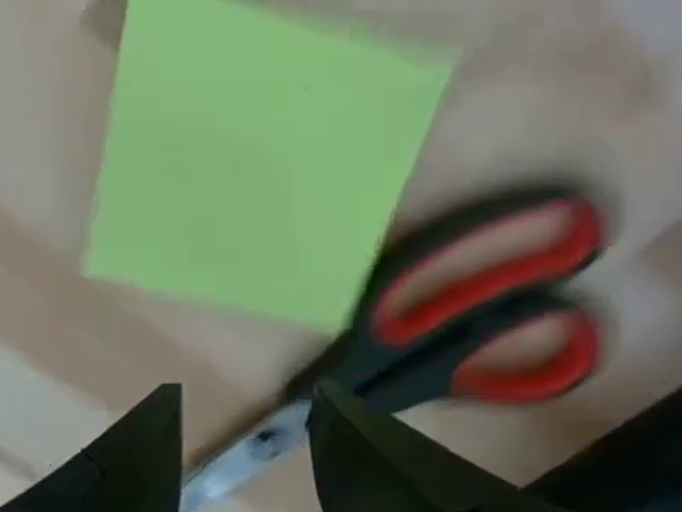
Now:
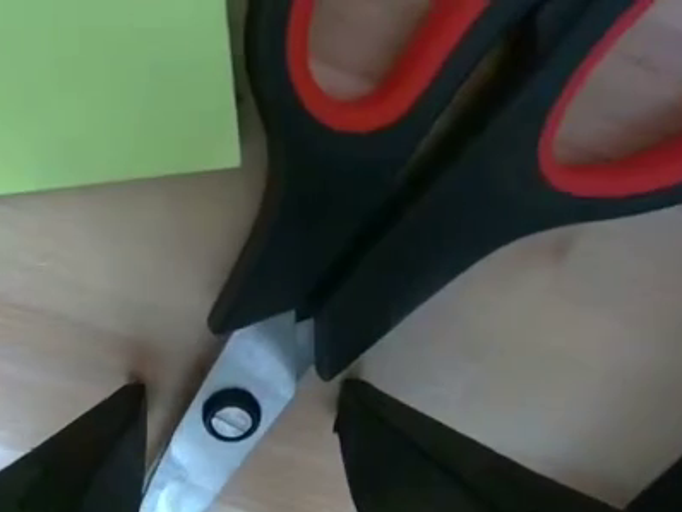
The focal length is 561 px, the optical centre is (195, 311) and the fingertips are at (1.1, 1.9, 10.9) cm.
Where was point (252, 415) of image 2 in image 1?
[274, 449]
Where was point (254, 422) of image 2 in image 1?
[275, 452]
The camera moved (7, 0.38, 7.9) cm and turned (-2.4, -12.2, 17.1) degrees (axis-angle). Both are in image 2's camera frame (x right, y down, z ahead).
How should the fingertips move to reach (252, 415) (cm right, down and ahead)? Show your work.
Same point in image 1: (274, 449)
Lens distortion: small
Without the rotation = (274, 449) rotated by (2.4, 12.2, -17.1) degrees = (435, 383)
Shift in x = 435 - 252 = 183 px
Pixels from centre = 435 - 195 = 240 px
Depth = (focal length · move right - pixels from centre · move ahead) / shift = (561 · 7 - 240 · 7.9) / 183 = (3927 - 1896) / 183 = 2031 / 183 = 11.1 cm
Right of the camera = (x - centre x) · depth / focal length = (252 - 195) · 11.1 / 561 = 1.1 cm
Down from the camera = (y - centre y) · depth / focal length = (415 - 311) · 11.1 / 561 = 2.1 cm
From the fingertips = (right, down, depth) - fingertips = (1.1, 2.1, 11.1) - (1.1, 1.9, 10.9) = (0.0, 0.2, 0.2) cm
If I closed now, would that point be between the fingertips? yes
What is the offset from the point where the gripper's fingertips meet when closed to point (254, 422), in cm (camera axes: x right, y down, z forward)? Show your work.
Same point in image 1: (275, 452)
Lens distortion: small
Without the rotation = (275, 452) rotated by (2.4, 12.2, -17.1) degrees = (437, 386)
Shift in x = 437 - 254 = 183 px
Pixels from centre = 437 - 195 = 242 px
Depth = (focal length · move right - pixels from centre · move ahead) / shift = (561 · 7 - 242 · 7.9) / 183 = (3927 - 1911.8) / 183 = 2015.2 / 183 = 11.0 cm
Right of the camera = (x - centre x) · depth / focal length = (254 - 195) · 11.0 / 561 = 1.2 cm
Down from the camera = (y - centre y) · depth / focal length = (422 - 311) · 11.0 / 561 = 2.2 cm
From the fingertips = (right, down, depth) - fingertips = (1.2, 2.2, 11.0) - (1.1, 1.9, 10.9) = (0.1, 0.3, 0.1) cm
If I closed now, would that point be between the fingertips? yes
